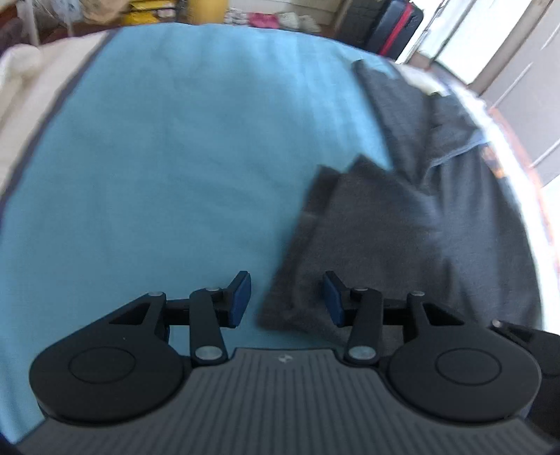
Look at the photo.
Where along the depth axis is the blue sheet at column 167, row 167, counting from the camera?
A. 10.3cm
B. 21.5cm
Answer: B. 21.5cm
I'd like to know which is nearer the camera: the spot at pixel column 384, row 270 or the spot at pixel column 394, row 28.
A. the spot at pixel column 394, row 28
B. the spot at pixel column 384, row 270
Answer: B. the spot at pixel column 384, row 270
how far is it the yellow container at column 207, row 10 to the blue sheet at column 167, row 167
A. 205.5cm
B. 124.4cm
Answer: B. 124.4cm
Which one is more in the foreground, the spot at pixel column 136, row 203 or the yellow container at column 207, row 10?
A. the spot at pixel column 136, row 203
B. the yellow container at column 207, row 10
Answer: A. the spot at pixel column 136, row 203
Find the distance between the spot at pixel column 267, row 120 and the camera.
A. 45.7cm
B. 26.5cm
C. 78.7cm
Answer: B. 26.5cm
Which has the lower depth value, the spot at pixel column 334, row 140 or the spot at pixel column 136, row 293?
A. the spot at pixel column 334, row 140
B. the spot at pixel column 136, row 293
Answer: B. the spot at pixel column 136, row 293
